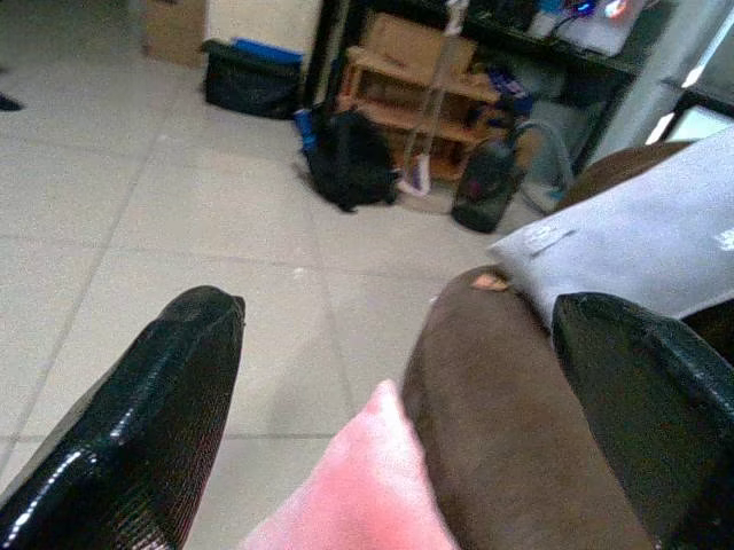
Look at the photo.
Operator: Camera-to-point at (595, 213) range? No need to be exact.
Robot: 62 centimeters
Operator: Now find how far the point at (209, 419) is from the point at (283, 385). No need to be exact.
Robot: 88 centimeters
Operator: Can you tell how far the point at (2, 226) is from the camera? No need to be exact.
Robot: 110 centimeters
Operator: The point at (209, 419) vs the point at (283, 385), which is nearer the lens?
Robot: the point at (209, 419)
